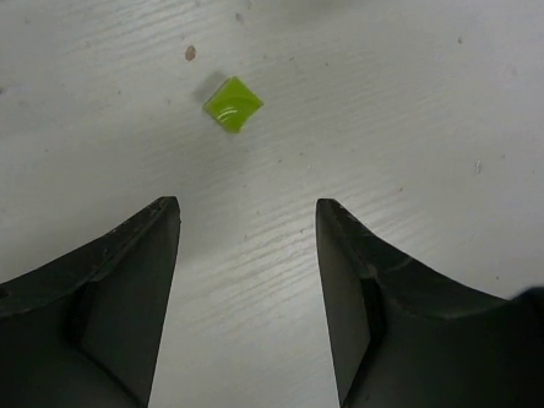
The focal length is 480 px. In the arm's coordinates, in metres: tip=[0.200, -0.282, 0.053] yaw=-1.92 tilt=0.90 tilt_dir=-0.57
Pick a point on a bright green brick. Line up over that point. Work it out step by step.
Bright green brick: pixel (233, 105)
Spot straight below the gripper: (227, 193)
Offset right in the picture ≈ 0.000 m
Offset up in the picture ≈ 0.034 m
Picture right, in the arm's axes = (cos(yaw), sin(yaw)) = (cos(-1.92), sin(-1.92)) = (-0.342, -0.940)
Picture up, in the arm's axes = (-sin(yaw), cos(yaw)) = (0.940, -0.342)
Move = offset right × picture right + offset up × picture up = 0.000 × (-0.342, -0.940) + 0.034 × (0.940, -0.342) = (0.032, -0.012) m
New position = tip + move = (0.200, -0.282) + (0.032, -0.012) = (0.232, -0.294) m
Length of the move = √(0.032² + (-0.012)²) = 0.034 m
Already lined up (within 0.02 m)? 0.034 ≥ 0.02, so no
